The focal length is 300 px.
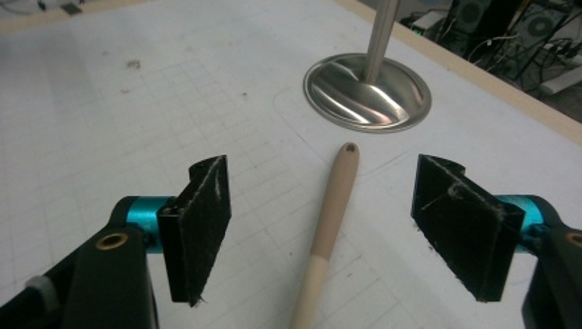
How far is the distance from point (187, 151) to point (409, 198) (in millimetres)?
206

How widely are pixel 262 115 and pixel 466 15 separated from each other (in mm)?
1468

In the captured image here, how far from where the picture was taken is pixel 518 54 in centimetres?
135.1

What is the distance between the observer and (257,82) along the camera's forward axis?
13.93 inches

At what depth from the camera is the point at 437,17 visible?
5.001ft

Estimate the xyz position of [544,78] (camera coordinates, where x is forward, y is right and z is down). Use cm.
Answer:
(143.6, 122.9, -41.4)

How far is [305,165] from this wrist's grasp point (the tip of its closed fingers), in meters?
0.16

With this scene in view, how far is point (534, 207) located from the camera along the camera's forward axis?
72 millimetres

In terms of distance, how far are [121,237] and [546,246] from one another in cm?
9.0

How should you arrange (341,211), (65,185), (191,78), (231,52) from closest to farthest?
(341,211) < (65,185) < (191,78) < (231,52)

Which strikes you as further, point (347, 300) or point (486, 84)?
point (486, 84)

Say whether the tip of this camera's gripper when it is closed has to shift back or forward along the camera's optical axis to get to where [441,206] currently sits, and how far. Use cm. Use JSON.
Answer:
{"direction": "back", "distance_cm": 2.5}

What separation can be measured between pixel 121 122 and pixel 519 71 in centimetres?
170.2

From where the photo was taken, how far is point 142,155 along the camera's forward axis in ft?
0.92

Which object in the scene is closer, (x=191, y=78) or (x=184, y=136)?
(x=184, y=136)

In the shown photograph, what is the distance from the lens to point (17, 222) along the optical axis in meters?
0.23

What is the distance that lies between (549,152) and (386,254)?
0.21 meters

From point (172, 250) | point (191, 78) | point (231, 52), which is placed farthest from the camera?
point (231, 52)

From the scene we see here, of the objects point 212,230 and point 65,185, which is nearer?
point 212,230

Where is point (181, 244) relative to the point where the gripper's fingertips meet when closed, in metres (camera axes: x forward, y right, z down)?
(-0.044, -0.034, 0.012)

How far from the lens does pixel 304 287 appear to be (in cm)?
19.7

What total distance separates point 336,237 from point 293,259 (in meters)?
0.04

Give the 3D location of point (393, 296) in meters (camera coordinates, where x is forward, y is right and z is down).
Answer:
(0.204, 0.070, 0.091)

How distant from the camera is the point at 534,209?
0.236ft

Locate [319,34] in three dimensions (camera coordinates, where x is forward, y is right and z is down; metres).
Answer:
(0.431, 0.041, -0.187)

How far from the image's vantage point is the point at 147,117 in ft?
1.03

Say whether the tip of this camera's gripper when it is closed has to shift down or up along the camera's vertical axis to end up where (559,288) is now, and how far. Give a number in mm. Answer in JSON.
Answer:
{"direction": "down", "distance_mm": 16}
